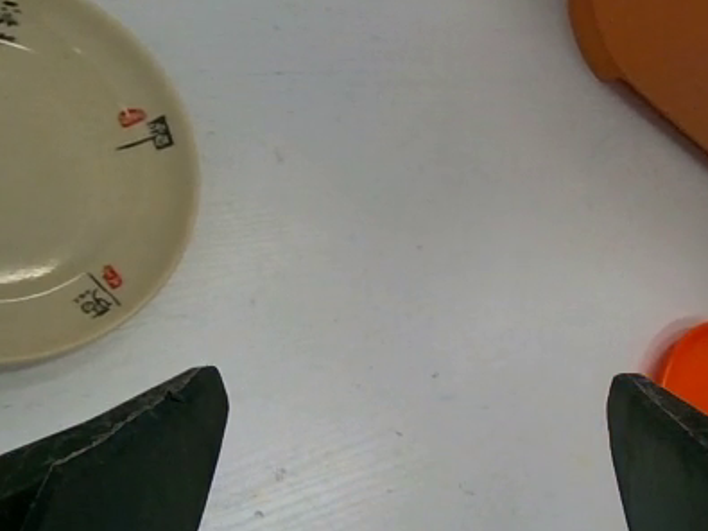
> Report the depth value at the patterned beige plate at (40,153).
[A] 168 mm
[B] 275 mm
B
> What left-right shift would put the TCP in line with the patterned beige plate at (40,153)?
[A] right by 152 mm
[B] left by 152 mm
B
